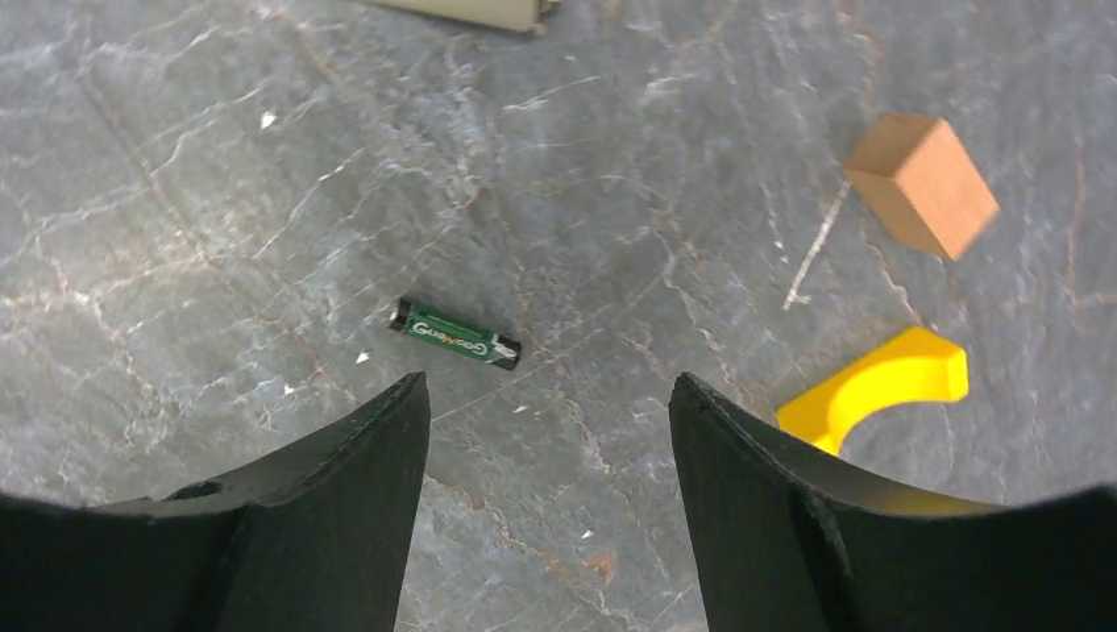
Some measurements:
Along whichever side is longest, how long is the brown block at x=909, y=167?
5 cm

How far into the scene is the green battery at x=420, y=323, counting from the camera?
17 cm

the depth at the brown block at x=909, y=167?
18 cm

